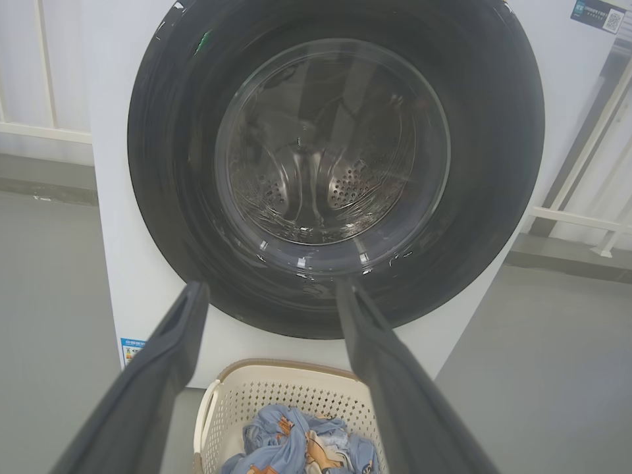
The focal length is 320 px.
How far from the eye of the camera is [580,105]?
407 millimetres

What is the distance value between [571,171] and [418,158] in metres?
1.156

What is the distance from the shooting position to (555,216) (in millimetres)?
1368

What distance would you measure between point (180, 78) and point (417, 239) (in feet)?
1.153

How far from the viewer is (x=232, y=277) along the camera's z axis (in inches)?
17.51

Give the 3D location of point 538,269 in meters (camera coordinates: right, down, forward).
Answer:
(0.895, 0.131, 1.404)

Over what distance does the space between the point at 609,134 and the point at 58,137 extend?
6.377 ft

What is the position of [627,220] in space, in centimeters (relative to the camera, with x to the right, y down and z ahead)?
(122.5, -6.7, 136.4)

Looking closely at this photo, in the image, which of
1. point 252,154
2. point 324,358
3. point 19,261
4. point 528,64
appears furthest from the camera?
point 19,261

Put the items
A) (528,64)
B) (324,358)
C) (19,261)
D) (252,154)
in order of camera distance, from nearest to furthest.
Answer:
(528,64) < (252,154) < (324,358) < (19,261)

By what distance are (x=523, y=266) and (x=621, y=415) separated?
70.7 cm

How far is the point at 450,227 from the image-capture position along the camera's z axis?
1.441 ft

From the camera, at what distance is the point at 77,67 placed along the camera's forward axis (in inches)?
35.64

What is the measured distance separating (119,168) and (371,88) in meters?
0.322

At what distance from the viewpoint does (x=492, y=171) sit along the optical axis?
39.5 cm

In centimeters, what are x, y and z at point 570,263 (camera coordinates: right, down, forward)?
(99.5, 10.4, 136.9)

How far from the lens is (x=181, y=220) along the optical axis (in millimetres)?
391

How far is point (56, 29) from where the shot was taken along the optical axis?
2.880 ft

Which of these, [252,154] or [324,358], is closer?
[252,154]

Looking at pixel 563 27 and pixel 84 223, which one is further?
pixel 84 223

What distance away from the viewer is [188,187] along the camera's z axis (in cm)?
38.4

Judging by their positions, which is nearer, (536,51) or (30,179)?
(536,51)

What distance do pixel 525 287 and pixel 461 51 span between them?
3.796ft
